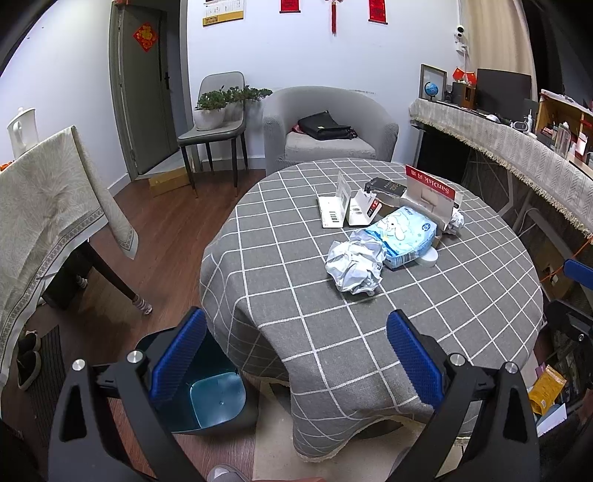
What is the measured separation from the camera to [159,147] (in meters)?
2.168

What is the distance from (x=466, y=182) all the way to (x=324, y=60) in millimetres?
1401

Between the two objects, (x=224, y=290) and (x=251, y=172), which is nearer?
(x=224, y=290)

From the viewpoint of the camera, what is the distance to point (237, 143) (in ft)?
5.363

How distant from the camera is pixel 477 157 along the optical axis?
118.5cm

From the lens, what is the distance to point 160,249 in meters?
1.039

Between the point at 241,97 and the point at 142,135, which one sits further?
the point at 142,135

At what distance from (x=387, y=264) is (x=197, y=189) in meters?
1.605

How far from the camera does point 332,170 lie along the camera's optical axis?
0.421 metres

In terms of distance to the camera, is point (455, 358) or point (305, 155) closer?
point (455, 358)

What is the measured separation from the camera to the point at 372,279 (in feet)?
0.600

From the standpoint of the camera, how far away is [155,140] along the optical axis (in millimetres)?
2051

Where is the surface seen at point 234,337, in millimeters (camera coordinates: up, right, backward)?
(-102, -67, -234)

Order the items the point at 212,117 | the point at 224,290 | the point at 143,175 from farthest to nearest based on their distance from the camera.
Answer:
1. the point at 143,175
2. the point at 212,117
3. the point at 224,290

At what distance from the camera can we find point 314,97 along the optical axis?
1330 millimetres

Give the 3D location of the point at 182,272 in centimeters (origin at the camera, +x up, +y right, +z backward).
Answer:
(-11.9, -49.9, -92.3)

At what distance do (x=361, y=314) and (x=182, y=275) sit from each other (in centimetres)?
91.6

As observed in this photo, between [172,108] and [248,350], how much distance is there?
3071mm

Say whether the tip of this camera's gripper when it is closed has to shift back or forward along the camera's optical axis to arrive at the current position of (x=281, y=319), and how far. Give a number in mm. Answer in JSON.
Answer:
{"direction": "forward", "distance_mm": 49}

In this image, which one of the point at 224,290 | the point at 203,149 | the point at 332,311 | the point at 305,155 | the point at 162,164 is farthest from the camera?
the point at 162,164

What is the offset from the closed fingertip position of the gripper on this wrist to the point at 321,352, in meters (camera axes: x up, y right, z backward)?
(-0.045, 0.020, -0.027)

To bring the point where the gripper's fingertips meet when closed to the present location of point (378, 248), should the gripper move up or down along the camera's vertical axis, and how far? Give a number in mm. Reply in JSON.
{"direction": "up", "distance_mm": 32}

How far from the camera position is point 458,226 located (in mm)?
244

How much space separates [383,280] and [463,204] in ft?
0.955

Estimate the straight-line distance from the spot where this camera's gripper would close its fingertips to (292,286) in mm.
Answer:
77

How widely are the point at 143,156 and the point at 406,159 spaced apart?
8.464 ft

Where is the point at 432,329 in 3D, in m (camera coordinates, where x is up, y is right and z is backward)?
(-0.073, 0.121, -0.164)
